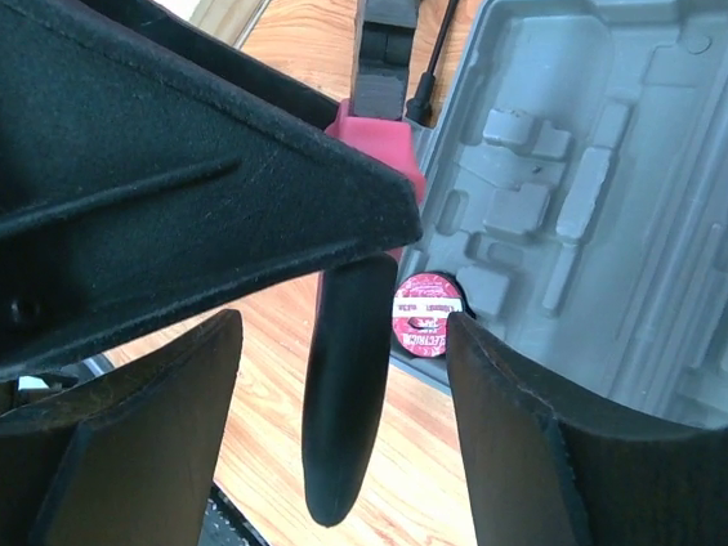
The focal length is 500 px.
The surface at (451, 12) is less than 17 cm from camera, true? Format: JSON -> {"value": false}
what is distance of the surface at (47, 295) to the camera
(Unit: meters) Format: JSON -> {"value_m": 0.087}
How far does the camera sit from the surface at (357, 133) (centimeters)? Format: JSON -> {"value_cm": 9.6}
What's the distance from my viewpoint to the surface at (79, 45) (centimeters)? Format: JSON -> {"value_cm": 7.4}
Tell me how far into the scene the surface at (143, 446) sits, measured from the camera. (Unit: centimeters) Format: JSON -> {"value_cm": 8.5}
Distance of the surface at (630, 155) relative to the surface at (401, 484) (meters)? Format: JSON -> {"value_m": 0.197}
